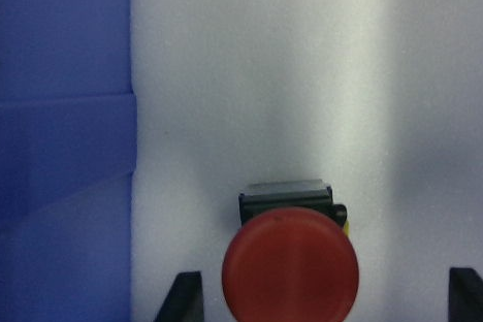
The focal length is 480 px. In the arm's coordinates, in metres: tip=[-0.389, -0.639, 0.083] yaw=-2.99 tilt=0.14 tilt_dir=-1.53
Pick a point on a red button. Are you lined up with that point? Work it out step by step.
Red button: at (289, 270)
Where the gripper would land: (323, 286)
Error right in the picture ≈ -0.010 m
Error up in the picture ≈ 0.012 m
Picture right, in the arm's axes = (cos(yaw), sin(yaw)) = (cos(-2.99), sin(-2.99)) = (-0.989, -0.151)
Picture up, in the arm's axes = (-sin(yaw), cos(yaw)) = (0.151, -0.989)
Move = error right · picture right + error up · picture up = -0.010 · (-0.989, -0.151) + 0.012 · (0.151, -0.989) = (0.012, -0.010) m
Target = tip + move = (-0.389, -0.639) + (0.012, -0.010) = (-0.377, -0.649) m
Distance to move = √(0.012² + (-0.010)²) = 0.016 m
Lined up (within 0.02 m)? 0.016 < 0.02, so yes
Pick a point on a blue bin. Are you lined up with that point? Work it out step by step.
Blue bin: at (45, 105)
Where the gripper would land: (323, 286)
Error right in the picture ≈ -0.078 m
Error up in the picture ≈ 0.060 m
Picture right, in the arm's axes = (cos(yaw), sin(yaw)) = (cos(-2.99), sin(-2.99)) = (-0.989, -0.151)
Picture up, in the arm's axes = (-sin(yaw), cos(yaw)) = (0.151, -0.989)
Move = error right · picture right + error up · picture up = -0.078 · (-0.989, -0.151) + 0.060 · (0.151, -0.989) = (0.086, -0.048) m
Target = tip + move = (-0.389, -0.639) + (0.086, -0.048) = (-0.303, -0.687) m
Distance to move = √(0.086² + (-0.048)²) = 0.098 m
Lined up (within 0.02 m)? 0.098 ≥ 0.02, so no
